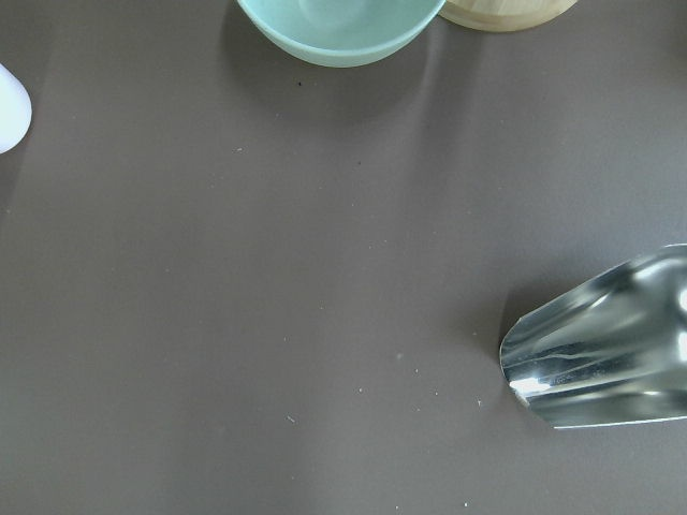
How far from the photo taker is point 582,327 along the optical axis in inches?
11.68

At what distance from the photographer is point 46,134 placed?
0.322 metres

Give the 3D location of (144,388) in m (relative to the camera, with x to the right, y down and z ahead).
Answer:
(-0.126, 0.083, 0.311)

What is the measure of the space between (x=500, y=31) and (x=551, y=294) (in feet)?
0.577

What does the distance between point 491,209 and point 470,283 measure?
0.164 ft

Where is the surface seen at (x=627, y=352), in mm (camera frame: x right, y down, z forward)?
(163, 56, 286)

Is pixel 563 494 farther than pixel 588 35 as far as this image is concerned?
No

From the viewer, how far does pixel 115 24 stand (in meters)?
0.327

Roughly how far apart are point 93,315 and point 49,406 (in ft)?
0.203

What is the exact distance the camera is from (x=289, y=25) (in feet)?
1.018

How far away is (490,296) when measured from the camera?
0.318 meters

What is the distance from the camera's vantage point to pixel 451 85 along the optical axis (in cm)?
32.7

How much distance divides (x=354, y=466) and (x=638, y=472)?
0.585 feet

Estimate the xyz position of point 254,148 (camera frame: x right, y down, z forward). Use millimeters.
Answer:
(-58, -70, 322)

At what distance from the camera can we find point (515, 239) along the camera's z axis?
1.051 feet

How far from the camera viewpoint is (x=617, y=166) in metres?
0.324

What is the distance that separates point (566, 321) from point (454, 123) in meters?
0.143

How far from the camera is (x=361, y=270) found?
0.318 meters

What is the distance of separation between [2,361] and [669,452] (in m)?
0.424
